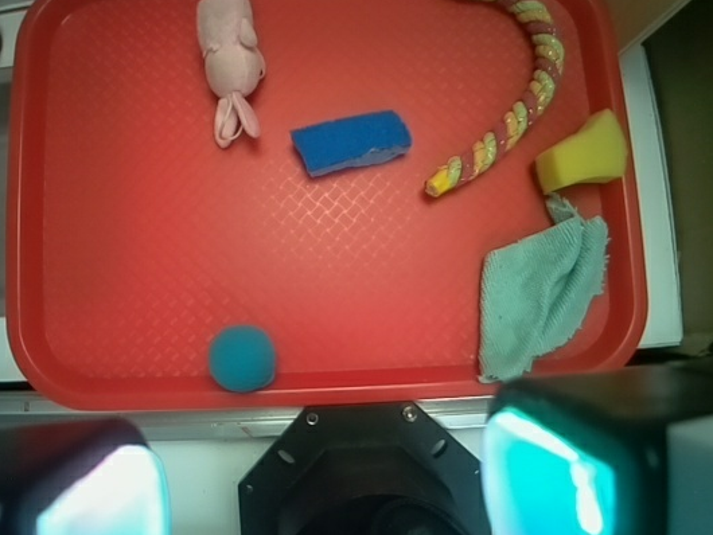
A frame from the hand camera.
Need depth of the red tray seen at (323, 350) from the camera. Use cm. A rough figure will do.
29
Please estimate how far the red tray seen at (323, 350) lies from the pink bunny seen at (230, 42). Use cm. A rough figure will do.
21
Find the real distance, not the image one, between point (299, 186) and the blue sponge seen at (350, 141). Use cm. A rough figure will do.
4
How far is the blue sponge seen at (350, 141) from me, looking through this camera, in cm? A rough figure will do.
30
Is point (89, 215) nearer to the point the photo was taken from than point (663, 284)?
yes
